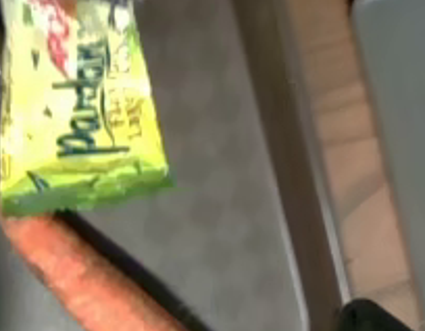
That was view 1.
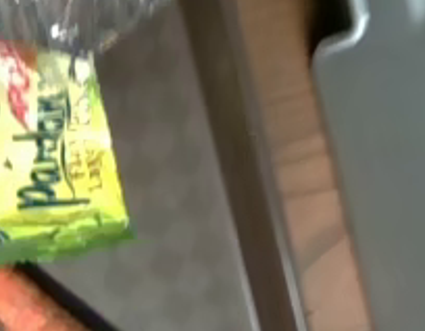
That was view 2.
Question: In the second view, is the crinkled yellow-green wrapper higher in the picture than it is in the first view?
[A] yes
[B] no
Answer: B

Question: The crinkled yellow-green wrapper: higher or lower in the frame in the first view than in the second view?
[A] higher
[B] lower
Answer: A

